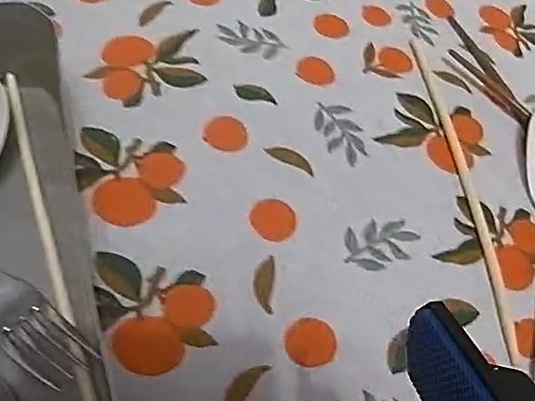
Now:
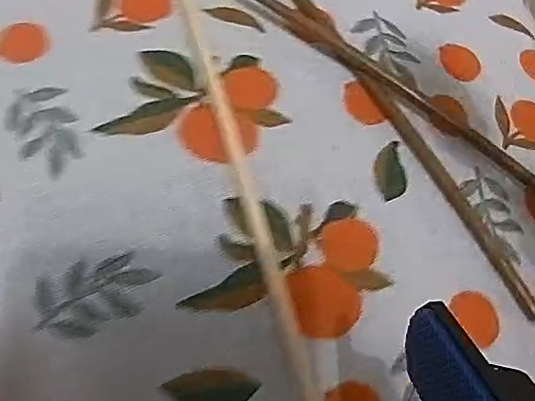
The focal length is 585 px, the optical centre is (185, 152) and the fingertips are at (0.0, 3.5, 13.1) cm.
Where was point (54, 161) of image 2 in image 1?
[350, 155]
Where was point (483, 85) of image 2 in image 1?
out of view
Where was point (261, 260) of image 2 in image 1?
[480, 236]
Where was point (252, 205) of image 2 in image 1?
[474, 202]
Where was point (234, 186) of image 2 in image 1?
[462, 189]
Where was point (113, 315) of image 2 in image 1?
[394, 258]
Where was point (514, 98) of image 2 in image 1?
out of view
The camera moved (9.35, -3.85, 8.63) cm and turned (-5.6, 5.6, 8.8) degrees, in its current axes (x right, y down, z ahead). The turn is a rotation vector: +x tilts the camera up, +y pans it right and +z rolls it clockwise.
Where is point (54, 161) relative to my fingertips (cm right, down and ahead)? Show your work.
In image 1: (350, 155)
Lens distortion: small
With the camera's turn undone = (350, 155) rotated by (5.6, -5.6, -8.8) degrees = (285, 78)
Disparity in x = 285 - 54 = 231 px
Pixels from centre = 285 - 185 = 100 px
Depth = (focal length × move right - pixels from centre × move ahead) / disparity = (585 × 9.35 - 100 × 8.63) / 231 = (5469.75 - 863) / 231 = 4606.75 / 231 = 19.9 cm
Right of the camera = (x - centre x) × depth / focal length = (54 - 185) × 19.9 / 585 = -4.5 cm
Down from the camera = (y - centre y) × depth / focal length = (161 - 152) × 19.9 / 585 = 0.3 cm
From the fingertips = (right, down, depth) - fingertips = (-4.5, 0.3, 19.9) - (0.0, 3.5, 13.1) = (-4.5, -3.2, 6.8) cm
Would closing now pinch that exact spot? no
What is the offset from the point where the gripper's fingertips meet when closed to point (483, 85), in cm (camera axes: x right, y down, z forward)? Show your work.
In image 1: out of view, so can't triangulate
Depth by eye ≈ 22.4 cm
Right of the camera ≈ 12.6 cm
Down from the camera ≈ -2.8 cm
From the fingertips = (right, down, depth) - fingertips = (12.6, -2.8, 22.4) - (0.0, 3.5, 13.1) = (12.6, -6.3, 9.3) cm
Would closing now pinch that exact spot? no
